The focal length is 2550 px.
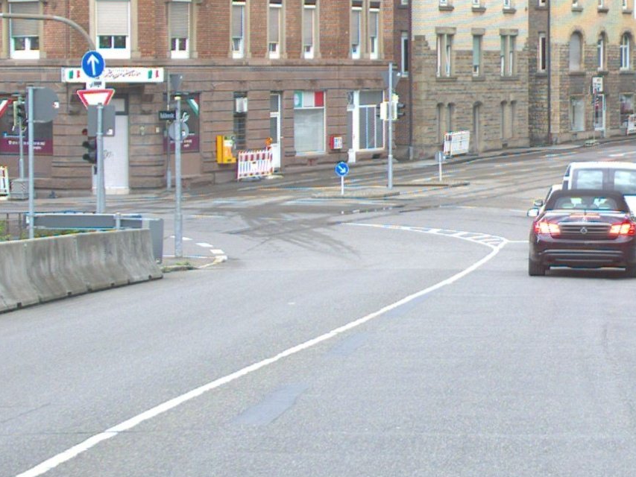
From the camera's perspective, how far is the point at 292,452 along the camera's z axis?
557 inches

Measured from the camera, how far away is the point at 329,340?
22749mm

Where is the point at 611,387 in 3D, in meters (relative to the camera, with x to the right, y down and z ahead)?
(2.09, 1.06, 18.17)

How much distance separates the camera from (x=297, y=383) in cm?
1824

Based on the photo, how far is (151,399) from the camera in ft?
56.1

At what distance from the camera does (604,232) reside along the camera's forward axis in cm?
3952

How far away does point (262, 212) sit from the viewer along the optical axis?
69221 millimetres

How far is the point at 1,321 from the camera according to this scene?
88.2 ft

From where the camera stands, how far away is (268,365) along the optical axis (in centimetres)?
1993

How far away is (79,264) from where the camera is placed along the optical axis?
113 feet
